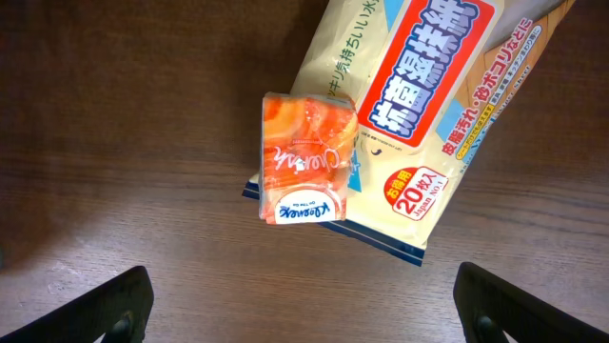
1. What distance along the pointing axis separates the jaws from the small orange packet at (309, 124)? Round it. Say it as you would aloud.
nine centimetres
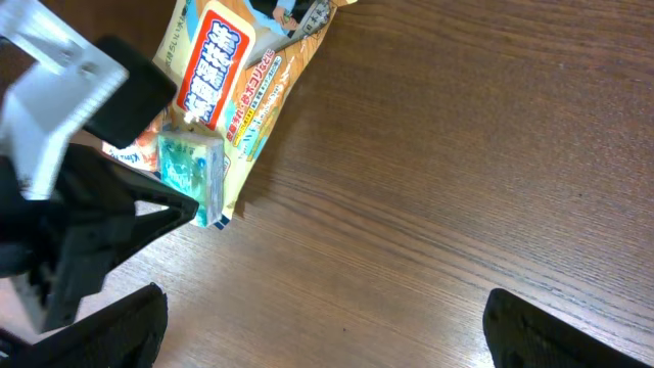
2. What distance along the pointing axis separates the jaws from the packet at (239, 45)? Round it. Say it as you would aloud.
nineteen centimetres
